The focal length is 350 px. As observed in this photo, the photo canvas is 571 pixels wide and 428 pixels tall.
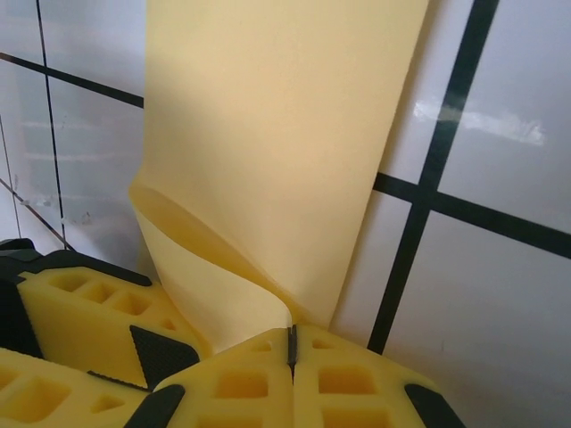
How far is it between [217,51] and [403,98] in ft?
0.186

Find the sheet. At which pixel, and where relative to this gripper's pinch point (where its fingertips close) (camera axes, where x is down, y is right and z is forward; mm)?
(277, 134), offset (-56, -4, -2)

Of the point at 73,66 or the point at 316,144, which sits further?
the point at 73,66

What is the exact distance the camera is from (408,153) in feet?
0.231

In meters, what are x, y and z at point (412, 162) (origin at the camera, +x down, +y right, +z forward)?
(-0.011, 0.025, 0.070)

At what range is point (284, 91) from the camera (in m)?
0.086

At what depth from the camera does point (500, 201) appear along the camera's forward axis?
62 millimetres

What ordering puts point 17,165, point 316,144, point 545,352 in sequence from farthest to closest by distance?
point 17,165 → point 316,144 → point 545,352

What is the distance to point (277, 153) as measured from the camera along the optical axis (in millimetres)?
92

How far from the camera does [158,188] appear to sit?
0.133 metres

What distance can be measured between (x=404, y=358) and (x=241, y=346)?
38 mm

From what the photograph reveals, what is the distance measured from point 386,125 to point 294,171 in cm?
2.6

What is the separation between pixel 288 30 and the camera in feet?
0.269

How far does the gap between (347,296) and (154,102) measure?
0.305 ft

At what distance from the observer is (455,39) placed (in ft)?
0.200

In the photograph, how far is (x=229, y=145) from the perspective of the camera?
0.338 ft

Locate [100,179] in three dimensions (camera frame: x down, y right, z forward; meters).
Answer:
(-0.018, -0.087, 0.166)

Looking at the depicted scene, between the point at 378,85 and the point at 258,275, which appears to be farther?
the point at 258,275
